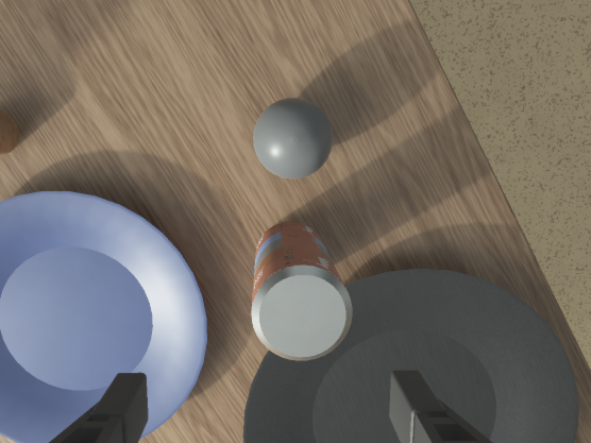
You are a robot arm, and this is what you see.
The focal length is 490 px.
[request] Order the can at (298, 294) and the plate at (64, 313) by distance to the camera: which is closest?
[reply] the can
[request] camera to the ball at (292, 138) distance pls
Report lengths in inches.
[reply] 12.3 in
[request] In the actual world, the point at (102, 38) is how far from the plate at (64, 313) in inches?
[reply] 8.3 in
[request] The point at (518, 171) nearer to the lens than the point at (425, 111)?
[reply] no
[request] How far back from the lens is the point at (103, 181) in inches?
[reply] 14.3 in
